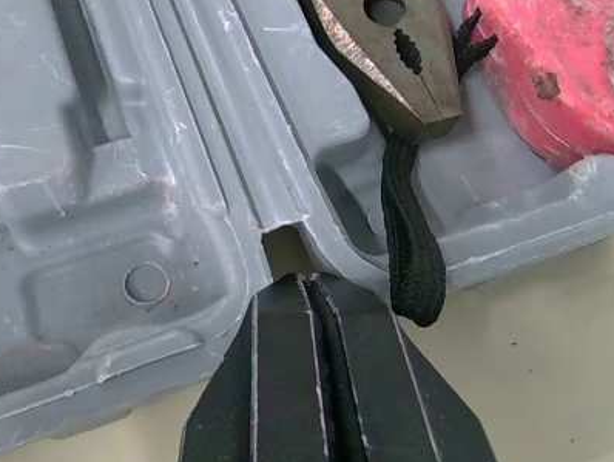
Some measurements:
Is point (310, 8) more in the foreground than point (176, 379)?
A) Yes B) No
B
Does point (272, 159) fall at a range of less than 20 centimetres from the camera?
A) Yes B) No
A
Give me the direct distance from point (474, 240) to point (542, 421).
A) 0.9 centimetres B) 2.4 centimetres C) 3.9 centimetres D) 1.4 centimetres
C
how far away is point (438, 215) from point (310, 8)
A) 2.4 centimetres B) 4.9 centimetres
B
I need to know if point (438, 215) is closer than 7 centimetres to the camera.
A) Yes B) No
B
Estimate the camera's range to point (474, 240).
A) 6.2 centimetres B) 10.8 centimetres
B
